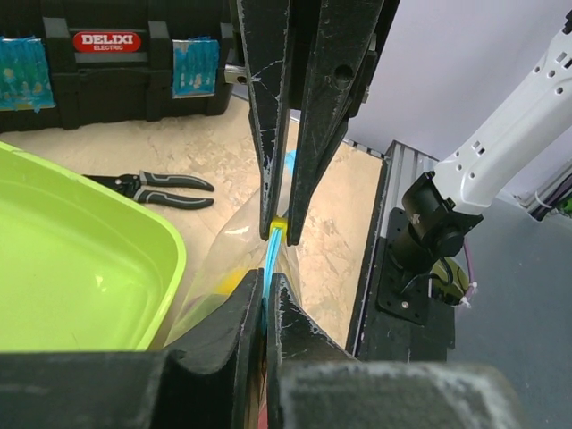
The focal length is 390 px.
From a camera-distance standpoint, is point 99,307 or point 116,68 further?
point 116,68

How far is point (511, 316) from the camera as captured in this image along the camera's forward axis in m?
0.56

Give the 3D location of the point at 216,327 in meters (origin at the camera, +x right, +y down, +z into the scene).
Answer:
(-0.016, 0.026, 0.090)

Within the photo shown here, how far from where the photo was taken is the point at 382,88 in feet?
2.32

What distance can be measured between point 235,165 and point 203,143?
6.7cm

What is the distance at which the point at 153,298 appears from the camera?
0.43 m

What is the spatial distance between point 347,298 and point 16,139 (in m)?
0.50

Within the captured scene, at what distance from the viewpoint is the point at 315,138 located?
165mm

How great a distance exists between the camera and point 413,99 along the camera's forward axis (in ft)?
2.32

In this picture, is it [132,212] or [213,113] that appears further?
[213,113]

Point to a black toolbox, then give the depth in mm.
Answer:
(82,85), 499 mm

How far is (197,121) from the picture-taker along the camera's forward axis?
0.66 m

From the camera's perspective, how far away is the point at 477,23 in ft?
1.95

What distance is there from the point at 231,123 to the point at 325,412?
677 millimetres

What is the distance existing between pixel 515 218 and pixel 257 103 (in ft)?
2.33

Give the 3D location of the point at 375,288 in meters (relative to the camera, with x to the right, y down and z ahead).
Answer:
(0.121, 0.099, 0.519)

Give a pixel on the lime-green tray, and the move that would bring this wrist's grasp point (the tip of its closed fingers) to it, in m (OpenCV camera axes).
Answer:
(154, 259), offset (-0.142, 0.026, 0.286)

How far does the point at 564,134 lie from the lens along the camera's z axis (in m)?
0.65
